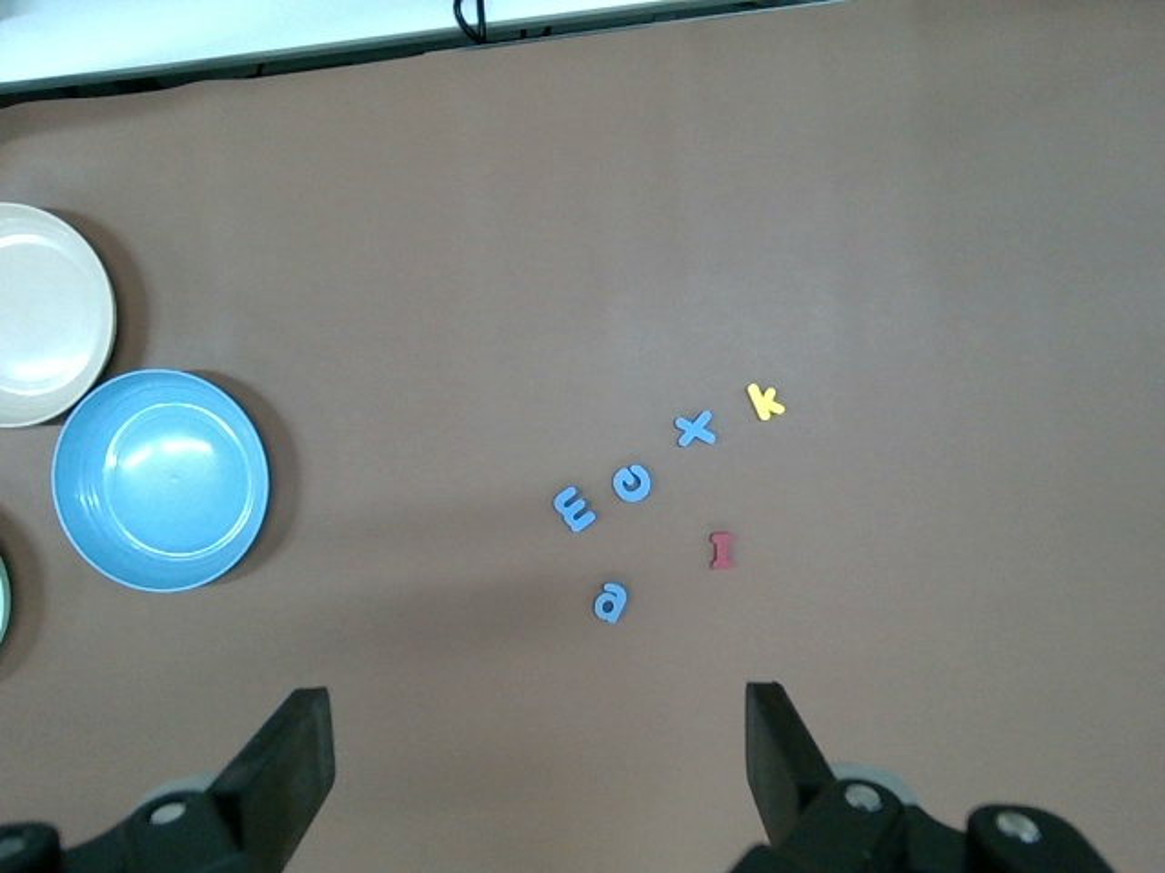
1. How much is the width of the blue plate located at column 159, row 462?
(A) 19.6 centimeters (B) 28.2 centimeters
A
